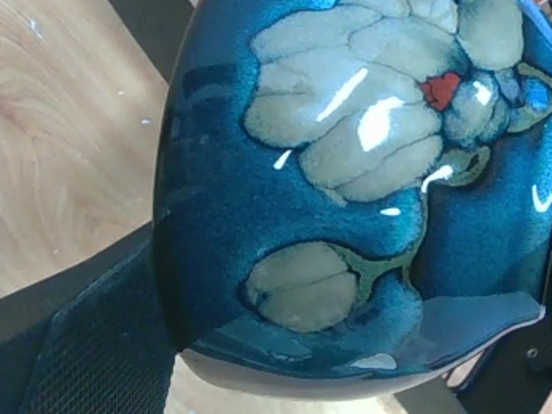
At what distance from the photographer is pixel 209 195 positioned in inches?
4.60

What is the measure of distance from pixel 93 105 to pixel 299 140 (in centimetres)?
17.9

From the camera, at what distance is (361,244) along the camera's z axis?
117 mm

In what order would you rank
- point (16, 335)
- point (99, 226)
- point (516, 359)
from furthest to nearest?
point (516, 359)
point (99, 226)
point (16, 335)

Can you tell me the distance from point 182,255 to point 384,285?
0.035 m

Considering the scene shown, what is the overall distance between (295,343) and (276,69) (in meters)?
0.049

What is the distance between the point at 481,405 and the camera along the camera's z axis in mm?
333

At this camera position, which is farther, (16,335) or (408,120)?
(408,120)

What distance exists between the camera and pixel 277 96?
0.112 meters

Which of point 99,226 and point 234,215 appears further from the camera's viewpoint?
point 99,226

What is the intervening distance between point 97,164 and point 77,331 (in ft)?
0.601

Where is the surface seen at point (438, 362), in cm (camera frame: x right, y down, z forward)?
(3.2, 3.0, 13.2)

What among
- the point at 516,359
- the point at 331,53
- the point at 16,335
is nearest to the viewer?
the point at 16,335

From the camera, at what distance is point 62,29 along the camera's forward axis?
26.7cm

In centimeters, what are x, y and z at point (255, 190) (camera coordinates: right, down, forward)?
(-0.3, -0.3, 11.5)

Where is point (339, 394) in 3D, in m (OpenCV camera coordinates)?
(0.013, 0.036, 0.138)

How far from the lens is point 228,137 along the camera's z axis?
4.50 inches

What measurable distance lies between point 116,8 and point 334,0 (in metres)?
0.170

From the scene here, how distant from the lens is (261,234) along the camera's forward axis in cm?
11.7

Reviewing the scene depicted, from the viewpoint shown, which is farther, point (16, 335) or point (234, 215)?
point (234, 215)

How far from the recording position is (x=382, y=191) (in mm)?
114

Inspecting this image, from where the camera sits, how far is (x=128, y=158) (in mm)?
281

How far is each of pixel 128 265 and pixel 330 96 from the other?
0.138 ft
